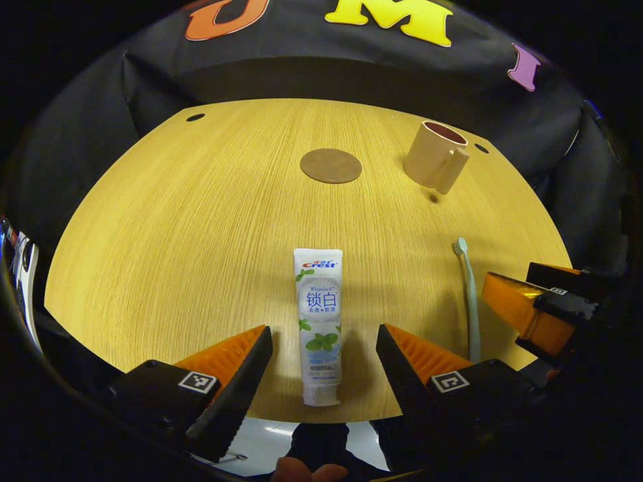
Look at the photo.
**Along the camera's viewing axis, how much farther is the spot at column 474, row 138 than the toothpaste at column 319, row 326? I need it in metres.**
0.344 m

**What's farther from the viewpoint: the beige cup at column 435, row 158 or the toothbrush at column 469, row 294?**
the beige cup

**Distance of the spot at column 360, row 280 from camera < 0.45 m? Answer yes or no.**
yes

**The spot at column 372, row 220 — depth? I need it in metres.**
0.243 m

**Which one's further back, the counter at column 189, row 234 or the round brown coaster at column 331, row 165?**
the round brown coaster

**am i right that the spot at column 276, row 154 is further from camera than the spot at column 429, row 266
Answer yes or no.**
yes

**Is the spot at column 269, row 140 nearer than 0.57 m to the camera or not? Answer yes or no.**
yes

